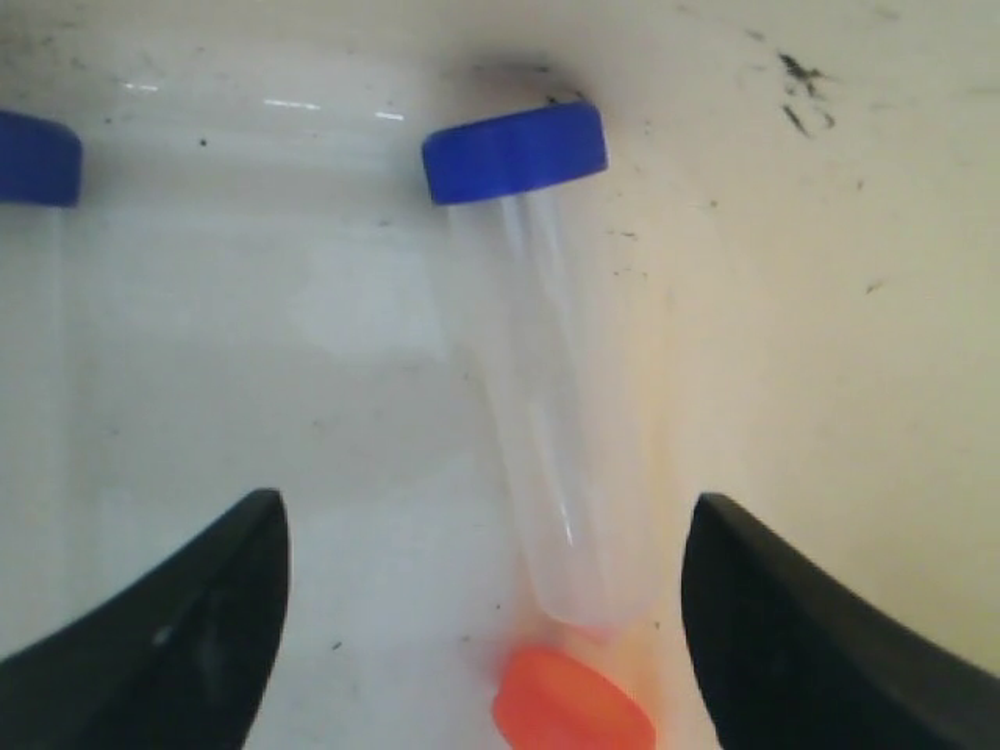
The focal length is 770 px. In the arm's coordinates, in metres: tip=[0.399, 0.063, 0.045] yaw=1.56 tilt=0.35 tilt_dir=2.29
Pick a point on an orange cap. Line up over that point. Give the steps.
Orange cap: at (569, 708)
Where the gripper would land: (435, 465)
Gap right in the picture ≈ 0.025 m
Gap up in the picture ≈ -0.047 m
Picture right, in the arm's axes = (cos(yaw), sin(yaw)) = (cos(1.56), sin(1.56)) = (0.011, 1.000)
Picture up, in the arm's axes = (-sin(yaw), cos(yaw)) = (-1.000, 0.011)
Move = gap right × picture right + gap up × picture up = 0.025 × (0.011, 1.000) + (-0.047) × (-1.000, 0.011) = (0.047, 0.024) m
New position = tip + move = (0.399, 0.063) + (0.047, 0.024) = (0.446, 0.087) m
Distance to move = √(0.047² + 0.024²) = 0.053 m
Lined up to begin with (within 0.02 m)? 0.053 ≥ 0.02, so no
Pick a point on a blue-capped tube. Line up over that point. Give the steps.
Blue-capped tube: at (539, 453)
Where the gripper would land: (435, 465)
Gap right in the picture ≈ 0.023 m
Gap up in the picture ≈ 0.002 m
Picture right, in the arm's axes = (cos(yaw), sin(yaw)) = (cos(1.56), sin(1.56)) = (0.011, 1.000)
Picture up, in the arm's axes = (-sin(yaw), cos(yaw)) = (-1.000, 0.011)
Move = gap right × picture right + gap up × picture up = 0.023 × (0.011, 1.000) + 0.002 × (-1.000, 0.011) = (-0.002, 0.023) m
New position = tip + move = (0.399, 0.063) + (-0.002, 0.023) = (0.397, 0.086) m
Distance to move = √((-0.002)² + 0.023²) = 0.023 m
Lined up to begin with (within 0.02 m)? 0.023 ≥ 0.02, so no
